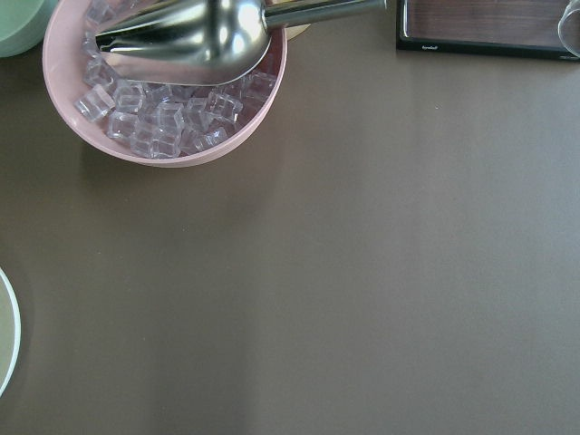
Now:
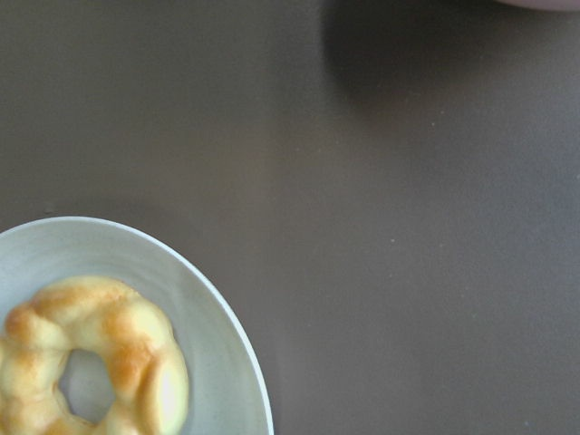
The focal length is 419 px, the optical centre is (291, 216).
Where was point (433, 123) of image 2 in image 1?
[126, 197]
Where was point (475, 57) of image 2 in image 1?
[149, 168]
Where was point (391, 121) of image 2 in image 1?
[107, 194]
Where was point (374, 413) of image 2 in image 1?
[77, 334]
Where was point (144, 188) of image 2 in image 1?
out of view
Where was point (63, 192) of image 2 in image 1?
out of view
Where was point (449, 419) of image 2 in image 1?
[111, 336]
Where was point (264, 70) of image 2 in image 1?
[48, 160]
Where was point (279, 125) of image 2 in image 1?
[52, 190]
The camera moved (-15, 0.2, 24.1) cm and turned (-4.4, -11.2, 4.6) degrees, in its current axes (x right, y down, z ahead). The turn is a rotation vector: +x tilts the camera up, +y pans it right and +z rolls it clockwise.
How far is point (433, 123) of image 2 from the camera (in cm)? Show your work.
Same point in image 1: (126, 197)
Lens distortion: small
Corrected for the turn = (126, 197) rotated by (4.4, 11.2, -4.6) degrees = (212, 176)
Shift in x = 212 - 433 = -221 px
Pixels from centre = 212 - 291 = -79 px
Depth = (focal length * move right - pixels from centre * move ahead) / shift = (419 * (-15) - (-79) * 24.1) / (-221) = (-6285 - (-1903.9)) / (-221) = -4381.1 / (-221) = 19.8 cm
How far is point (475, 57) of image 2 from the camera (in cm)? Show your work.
Same point in image 1: (149, 168)
Lens distortion: small
Corrected for the turn = (149, 168) rotated by (4.4, 11.2, -4.6) degrees = (230, 146)
Shift in x = 230 - 475 = -245 px
Pixels from centre = 230 - 291 = -61 px
Depth = (focal length * move right - pixels from centre * move ahead) / shift = (419 * (-15) - (-61) * 24.1) / (-245) = (-6285 - (-1470.1)) / (-245) = -4814.9 / (-245) = 19.7 cm
